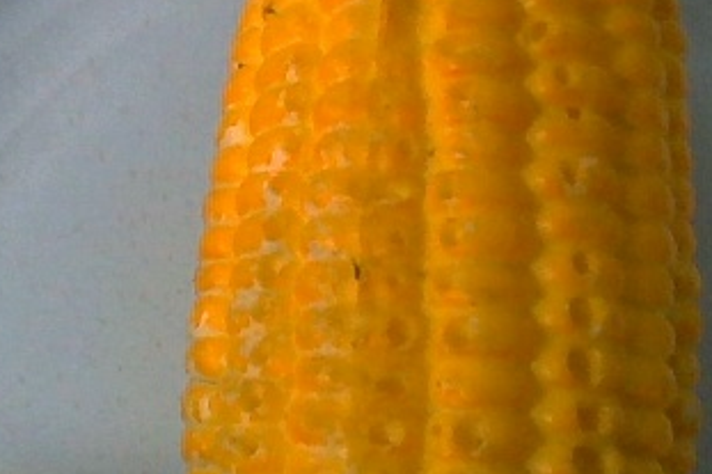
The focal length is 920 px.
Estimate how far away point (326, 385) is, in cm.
6.9
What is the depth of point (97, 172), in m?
0.136
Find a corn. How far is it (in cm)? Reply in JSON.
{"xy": [440, 406], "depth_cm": 6.8}
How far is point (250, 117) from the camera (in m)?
0.079
